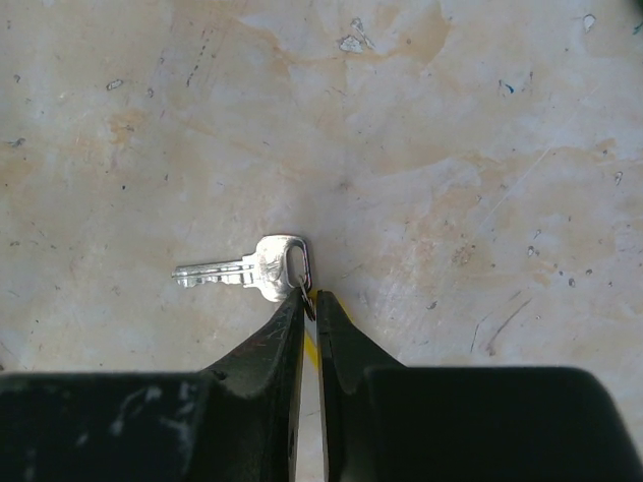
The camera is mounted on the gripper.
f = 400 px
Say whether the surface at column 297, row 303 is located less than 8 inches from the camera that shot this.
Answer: yes
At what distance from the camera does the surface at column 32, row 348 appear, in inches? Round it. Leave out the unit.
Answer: 6
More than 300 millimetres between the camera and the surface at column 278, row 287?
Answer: no
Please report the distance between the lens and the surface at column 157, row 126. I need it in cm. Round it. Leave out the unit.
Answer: 14
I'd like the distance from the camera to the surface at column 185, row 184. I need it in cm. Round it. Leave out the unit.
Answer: 15
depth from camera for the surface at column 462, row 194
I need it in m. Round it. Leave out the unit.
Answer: 0.15
